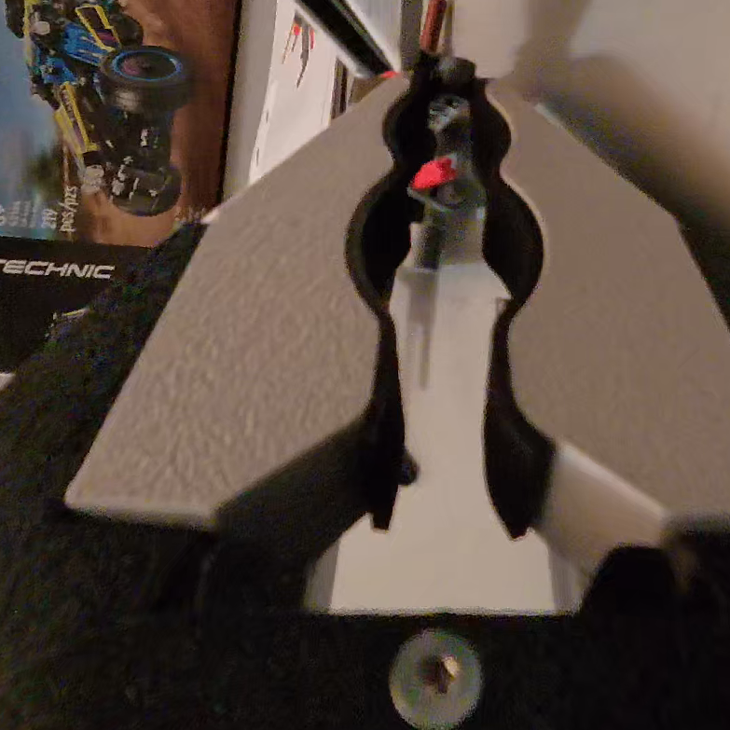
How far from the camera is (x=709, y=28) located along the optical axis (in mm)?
101

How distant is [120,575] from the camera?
69 mm

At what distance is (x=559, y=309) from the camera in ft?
0.274

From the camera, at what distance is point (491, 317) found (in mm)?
161

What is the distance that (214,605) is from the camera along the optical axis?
68 millimetres

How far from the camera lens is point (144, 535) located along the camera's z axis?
7.1 centimetres

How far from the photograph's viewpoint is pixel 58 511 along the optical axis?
73mm

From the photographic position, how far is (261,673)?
59 millimetres

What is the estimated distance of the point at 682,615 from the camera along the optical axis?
6.4 cm
